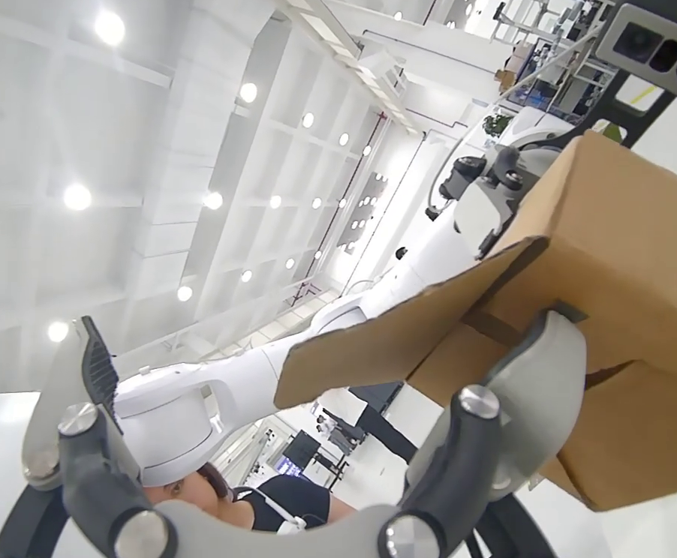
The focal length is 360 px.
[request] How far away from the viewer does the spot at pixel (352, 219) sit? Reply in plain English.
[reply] The camera is separated from the spot at pixel (352, 219) by 692 cm.
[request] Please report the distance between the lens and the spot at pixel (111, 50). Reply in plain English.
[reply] The distance from the camera to the spot at pixel (111, 50) comes out to 319 cm.
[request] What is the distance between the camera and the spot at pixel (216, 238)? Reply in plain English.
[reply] The spot at pixel (216, 238) sits 480 cm from the camera.
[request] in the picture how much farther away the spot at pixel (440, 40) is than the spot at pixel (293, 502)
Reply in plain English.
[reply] Compared with the spot at pixel (293, 502), the spot at pixel (440, 40) is farther from the lens by 371 cm.
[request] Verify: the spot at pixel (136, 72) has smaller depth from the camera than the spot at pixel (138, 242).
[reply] Yes
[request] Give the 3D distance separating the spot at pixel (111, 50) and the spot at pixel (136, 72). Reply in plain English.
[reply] The real-world distance between the spot at pixel (111, 50) and the spot at pixel (136, 72) is approximately 29 cm.
